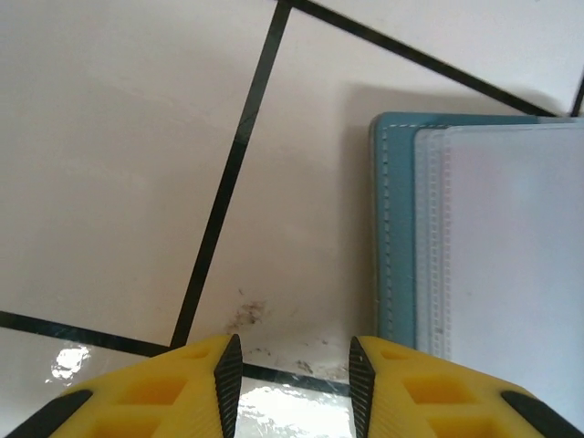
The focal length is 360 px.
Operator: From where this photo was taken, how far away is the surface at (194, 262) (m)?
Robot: roughly 0.096 meters
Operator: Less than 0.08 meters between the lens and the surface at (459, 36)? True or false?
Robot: false
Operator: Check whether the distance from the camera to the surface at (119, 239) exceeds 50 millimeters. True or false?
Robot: true
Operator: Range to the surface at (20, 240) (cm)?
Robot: roughly 8.7 centimeters
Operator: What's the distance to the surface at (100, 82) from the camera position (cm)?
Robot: roughly 8.8 centimeters
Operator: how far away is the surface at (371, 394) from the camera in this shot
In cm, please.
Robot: roughly 7.2 centimeters
